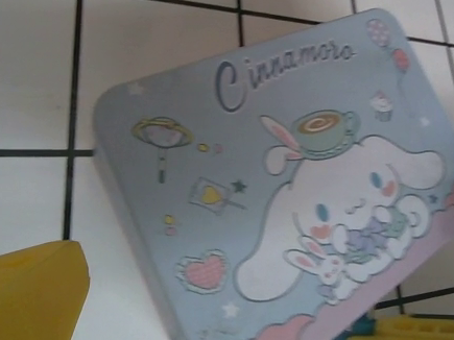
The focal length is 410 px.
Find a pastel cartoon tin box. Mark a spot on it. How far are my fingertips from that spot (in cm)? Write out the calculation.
Where the fingertips would meet: pixel (290, 261), depth ≈ 9.4 cm
Pastel cartoon tin box: pixel (286, 172), depth ≈ 18.0 cm
Ahead = object depth − fingertip depth = 18.0 − 9.4 = 8.6 cm
Right of the fingertips ≈ 0.0 cm
Down from the fingertips ≈ -0.7 cm
Straight-line distance = √(ahead² + right² + down²) = √(8.6² + 0.0² + (-0.7)²) = 8.6 cm
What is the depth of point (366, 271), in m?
0.18
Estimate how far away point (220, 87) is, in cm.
17.9
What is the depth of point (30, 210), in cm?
19.8
